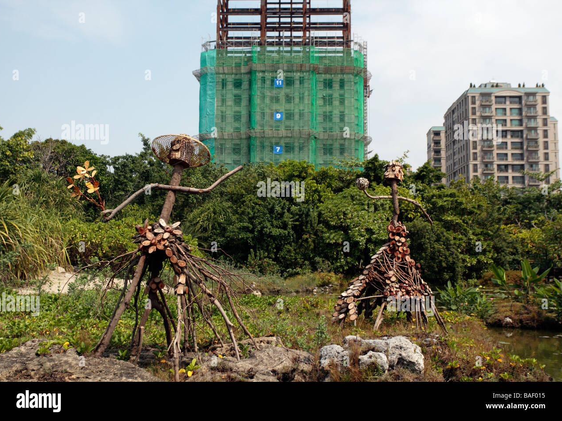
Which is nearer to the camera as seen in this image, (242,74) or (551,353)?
(551,353)

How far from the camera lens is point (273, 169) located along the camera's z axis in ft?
79.5

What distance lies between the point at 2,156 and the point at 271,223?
10708 millimetres

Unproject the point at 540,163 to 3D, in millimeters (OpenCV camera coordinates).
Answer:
(37539, -6800, 63987)

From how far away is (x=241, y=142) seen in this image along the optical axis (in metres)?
38.8

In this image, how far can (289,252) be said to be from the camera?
67.1 ft

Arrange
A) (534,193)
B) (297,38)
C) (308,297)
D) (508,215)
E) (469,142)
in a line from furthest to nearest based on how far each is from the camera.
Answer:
1. (469,142)
2. (297,38)
3. (534,193)
4. (508,215)
5. (308,297)

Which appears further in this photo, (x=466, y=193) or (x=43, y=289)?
(x=466, y=193)

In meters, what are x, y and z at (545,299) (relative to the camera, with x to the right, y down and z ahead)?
(6.64, 2.24, 11.07)

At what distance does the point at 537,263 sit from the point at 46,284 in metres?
23.2

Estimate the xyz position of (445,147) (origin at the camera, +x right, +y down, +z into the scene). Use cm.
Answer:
(2794, -1068, 7508)

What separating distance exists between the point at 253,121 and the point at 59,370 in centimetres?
3443

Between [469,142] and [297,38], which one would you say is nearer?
[297,38]

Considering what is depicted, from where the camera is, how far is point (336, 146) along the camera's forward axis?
39.4 meters

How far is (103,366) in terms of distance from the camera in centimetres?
471

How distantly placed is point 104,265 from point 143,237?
120cm

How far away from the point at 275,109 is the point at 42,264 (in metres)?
29.6

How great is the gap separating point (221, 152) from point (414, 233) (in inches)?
911

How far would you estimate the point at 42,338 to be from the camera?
5.90m

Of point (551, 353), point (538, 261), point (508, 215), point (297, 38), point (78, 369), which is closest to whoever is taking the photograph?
point (78, 369)

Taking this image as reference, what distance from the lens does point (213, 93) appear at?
38528 millimetres

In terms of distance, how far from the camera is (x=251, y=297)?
1187 centimetres

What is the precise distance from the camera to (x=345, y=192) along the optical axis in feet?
70.3
